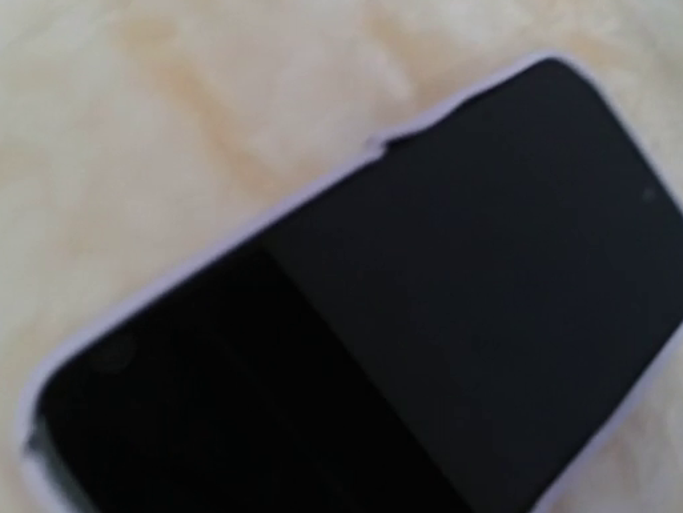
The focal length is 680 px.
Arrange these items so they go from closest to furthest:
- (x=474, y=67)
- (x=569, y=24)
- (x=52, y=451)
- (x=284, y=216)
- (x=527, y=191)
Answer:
(x=52, y=451)
(x=284, y=216)
(x=527, y=191)
(x=474, y=67)
(x=569, y=24)

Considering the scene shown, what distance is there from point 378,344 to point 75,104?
7.2cm

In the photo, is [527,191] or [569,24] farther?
[569,24]

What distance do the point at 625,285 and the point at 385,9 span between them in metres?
0.085

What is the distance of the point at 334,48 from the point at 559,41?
0.229 feet

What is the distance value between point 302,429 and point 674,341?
0.090 m

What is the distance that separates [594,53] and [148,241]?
13.6 centimetres

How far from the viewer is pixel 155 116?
128mm

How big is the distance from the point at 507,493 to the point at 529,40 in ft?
0.384

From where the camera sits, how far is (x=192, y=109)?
5.16 inches

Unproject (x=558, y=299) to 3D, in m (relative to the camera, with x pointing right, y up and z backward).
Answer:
(0.044, -0.009, -0.135)

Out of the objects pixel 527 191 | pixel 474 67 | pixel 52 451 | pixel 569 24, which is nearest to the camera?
pixel 52 451

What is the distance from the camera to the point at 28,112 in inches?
4.67

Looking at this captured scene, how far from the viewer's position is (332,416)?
0.368ft

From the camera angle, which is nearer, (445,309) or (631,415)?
(445,309)

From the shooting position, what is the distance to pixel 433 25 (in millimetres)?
162

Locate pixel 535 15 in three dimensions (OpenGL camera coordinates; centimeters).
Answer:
(5.3, 6.7, -17.8)

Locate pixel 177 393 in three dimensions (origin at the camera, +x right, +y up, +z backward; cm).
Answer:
(-2.6, -2.2, -10.5)

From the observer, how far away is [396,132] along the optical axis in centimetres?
14.6

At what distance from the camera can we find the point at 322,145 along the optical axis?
0.458ft

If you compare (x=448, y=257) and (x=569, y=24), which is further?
(x=569, y=24)

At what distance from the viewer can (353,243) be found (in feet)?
0.399

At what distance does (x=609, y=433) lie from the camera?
0.144 metres
